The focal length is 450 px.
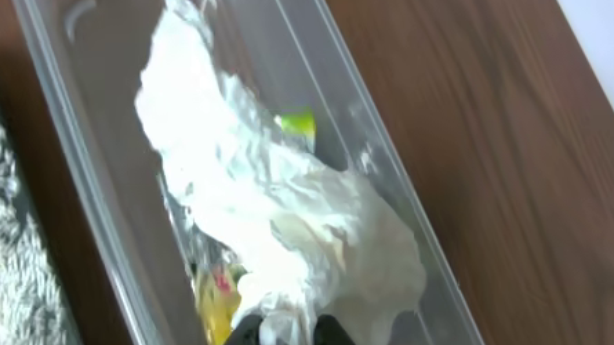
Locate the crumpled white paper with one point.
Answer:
(269,209)

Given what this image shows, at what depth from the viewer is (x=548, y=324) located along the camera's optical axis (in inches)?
13.05

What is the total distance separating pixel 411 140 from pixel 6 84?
10.69 inches

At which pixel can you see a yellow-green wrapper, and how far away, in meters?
(213, 312), 0.256 meters

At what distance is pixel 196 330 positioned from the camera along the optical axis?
254 millimetres

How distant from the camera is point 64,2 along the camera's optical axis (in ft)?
0.928

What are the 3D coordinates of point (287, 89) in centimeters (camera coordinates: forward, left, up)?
(28.9, 1.3, 5.3)

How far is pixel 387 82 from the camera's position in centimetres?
34.6

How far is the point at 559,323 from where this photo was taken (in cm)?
33.5

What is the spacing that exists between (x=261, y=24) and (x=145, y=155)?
11.5 cm

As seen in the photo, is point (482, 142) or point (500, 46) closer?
point (482, 142)

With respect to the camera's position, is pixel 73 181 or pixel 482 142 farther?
pixel 482 142

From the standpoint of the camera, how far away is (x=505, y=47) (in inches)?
15.51

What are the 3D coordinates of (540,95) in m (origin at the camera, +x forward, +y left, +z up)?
(0.391, -0.198, 0.065)

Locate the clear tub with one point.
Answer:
(420, 250)

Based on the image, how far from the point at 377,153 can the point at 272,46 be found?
11.1 centimetres

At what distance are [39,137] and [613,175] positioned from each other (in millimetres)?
440

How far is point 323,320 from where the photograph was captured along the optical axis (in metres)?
0.087

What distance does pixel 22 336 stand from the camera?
22.5 centimetres

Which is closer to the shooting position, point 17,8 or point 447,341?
point 447,341
